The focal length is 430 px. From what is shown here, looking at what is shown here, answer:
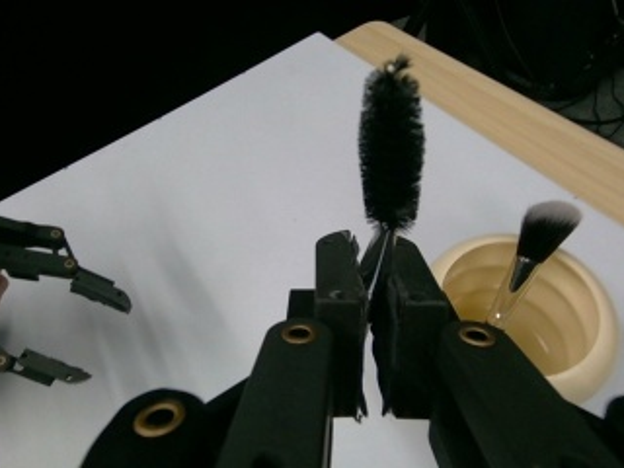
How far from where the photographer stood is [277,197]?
0.426m

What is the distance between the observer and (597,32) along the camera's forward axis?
47.94 inches

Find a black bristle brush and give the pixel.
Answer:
(392, 147)

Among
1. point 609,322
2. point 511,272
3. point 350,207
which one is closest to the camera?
point 609,322

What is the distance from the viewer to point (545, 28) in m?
1.193

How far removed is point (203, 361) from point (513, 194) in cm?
30.2

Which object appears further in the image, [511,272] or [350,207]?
[350,207]

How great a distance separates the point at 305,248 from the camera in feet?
1.265

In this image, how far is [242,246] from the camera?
400mm

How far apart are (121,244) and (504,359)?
0.428 metres

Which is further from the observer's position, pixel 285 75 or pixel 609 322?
pixel 285 75

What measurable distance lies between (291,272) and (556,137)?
1.003 feet

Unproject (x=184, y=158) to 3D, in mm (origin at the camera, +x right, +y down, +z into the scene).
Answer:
(-145, -86, 485)

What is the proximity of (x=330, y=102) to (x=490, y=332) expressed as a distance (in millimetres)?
457

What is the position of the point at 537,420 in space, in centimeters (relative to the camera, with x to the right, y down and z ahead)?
(2.7, 2.3, 5.0)

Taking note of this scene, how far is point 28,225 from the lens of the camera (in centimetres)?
27.7

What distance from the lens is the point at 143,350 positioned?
359 mm

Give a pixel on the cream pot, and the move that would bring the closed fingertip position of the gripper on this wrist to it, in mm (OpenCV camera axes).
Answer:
(578, 324), offset (143, 46, 129)

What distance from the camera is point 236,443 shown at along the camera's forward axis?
4.8cm
